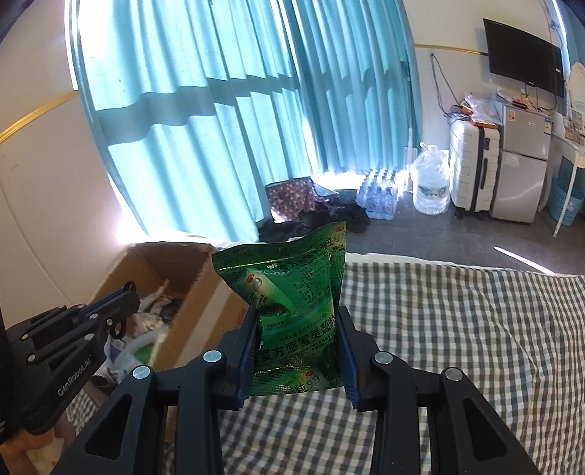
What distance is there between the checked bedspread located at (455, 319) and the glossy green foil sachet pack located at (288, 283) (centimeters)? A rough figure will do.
About 32 cm, straight-line.
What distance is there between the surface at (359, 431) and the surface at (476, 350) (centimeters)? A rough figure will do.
About 19 cm, straight-line.
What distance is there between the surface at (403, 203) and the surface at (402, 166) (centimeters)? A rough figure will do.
About 36 cm, straight-line.
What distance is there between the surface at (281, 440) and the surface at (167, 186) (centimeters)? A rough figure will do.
About 94 cm, straight-line.
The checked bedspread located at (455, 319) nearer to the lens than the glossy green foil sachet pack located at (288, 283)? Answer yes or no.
No.
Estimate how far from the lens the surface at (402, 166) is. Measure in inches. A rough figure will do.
The depth is 69 in.
